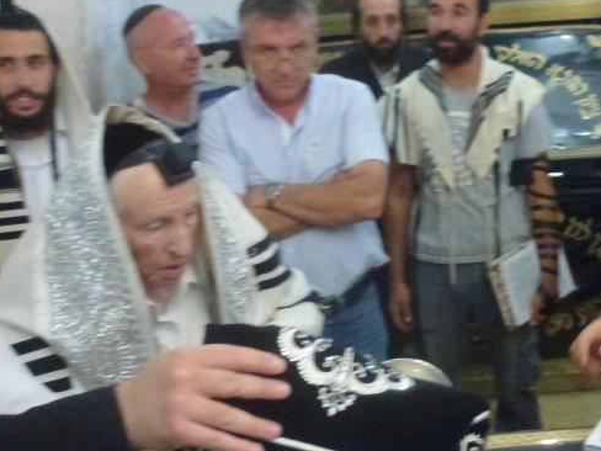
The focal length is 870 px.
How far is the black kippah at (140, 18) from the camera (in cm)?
242.0
